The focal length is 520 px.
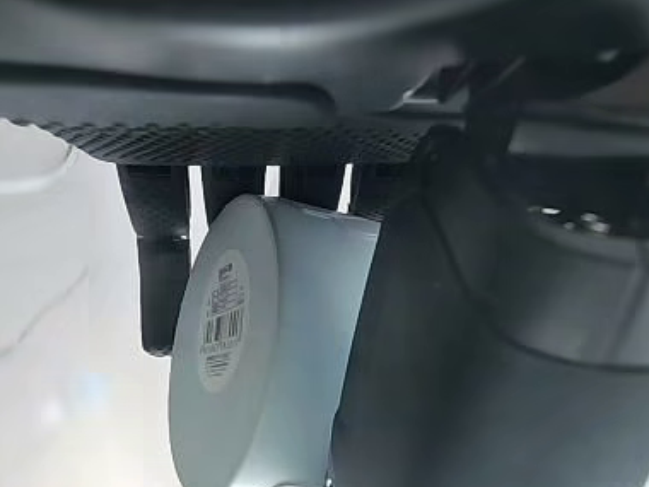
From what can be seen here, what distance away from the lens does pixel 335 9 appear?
51 millimetres

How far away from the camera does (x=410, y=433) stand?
66 millimetres

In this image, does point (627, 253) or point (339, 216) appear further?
point (339, 216)

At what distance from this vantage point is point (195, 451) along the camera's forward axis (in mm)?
104

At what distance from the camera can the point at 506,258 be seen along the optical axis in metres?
0.054

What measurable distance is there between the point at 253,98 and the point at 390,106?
1.7cm

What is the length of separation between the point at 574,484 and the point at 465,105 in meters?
0.047

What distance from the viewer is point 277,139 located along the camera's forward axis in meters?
0.095

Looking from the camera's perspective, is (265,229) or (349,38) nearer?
(349,38)

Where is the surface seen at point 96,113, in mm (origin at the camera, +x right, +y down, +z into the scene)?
(-29, -17, 65)

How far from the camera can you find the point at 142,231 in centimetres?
15.3

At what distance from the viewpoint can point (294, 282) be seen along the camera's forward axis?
0.299 feet

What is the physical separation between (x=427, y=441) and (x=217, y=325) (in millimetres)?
58

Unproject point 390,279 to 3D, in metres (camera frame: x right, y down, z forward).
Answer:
(0.008, 0.005, 0.068)

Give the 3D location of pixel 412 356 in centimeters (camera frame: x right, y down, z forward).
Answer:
(1.1, 1.4, 6.5)

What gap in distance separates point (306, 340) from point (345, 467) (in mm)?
22

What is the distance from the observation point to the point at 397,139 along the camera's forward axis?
0.318 ft

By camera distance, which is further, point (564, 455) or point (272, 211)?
point (272, 211)

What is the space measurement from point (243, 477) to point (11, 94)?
0.069m

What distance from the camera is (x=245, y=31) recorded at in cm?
5.2

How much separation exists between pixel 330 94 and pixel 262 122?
0.012 metres
